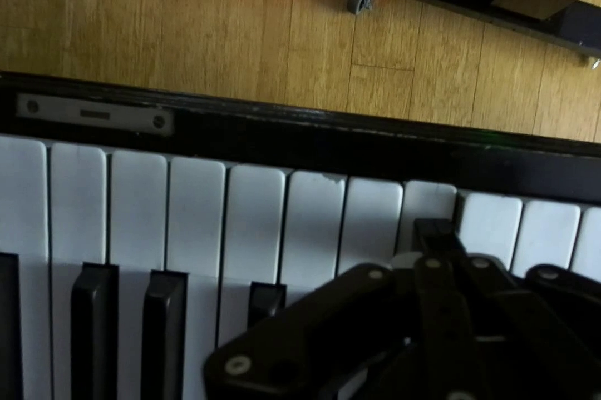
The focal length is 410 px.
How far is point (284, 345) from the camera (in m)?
0.091
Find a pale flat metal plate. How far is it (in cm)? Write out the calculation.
Location: (94, 114)
Opposite edges: (17, 104), (173, 123)
Apparent span = √((173 − 17)² + (123 − 104)²) = 157 px
Real span ≈ 6.8 cm
Distance = focal length × real span ÷ apparent span = 410 × 6.8 ÷ 157 = 17.8 cm
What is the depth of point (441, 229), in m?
0.154
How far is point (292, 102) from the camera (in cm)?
87.7
